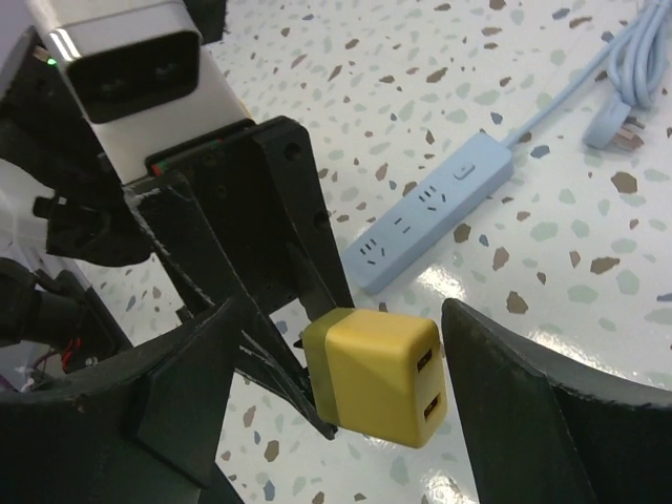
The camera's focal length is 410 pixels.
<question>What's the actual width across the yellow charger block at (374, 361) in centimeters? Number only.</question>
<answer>4.8</answer>
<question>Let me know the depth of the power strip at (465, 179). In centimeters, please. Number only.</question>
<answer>35.2</answer>
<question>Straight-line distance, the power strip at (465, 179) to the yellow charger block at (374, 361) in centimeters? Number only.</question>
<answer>25.9</answer>
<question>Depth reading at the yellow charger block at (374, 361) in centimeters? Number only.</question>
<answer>13.2</answer>
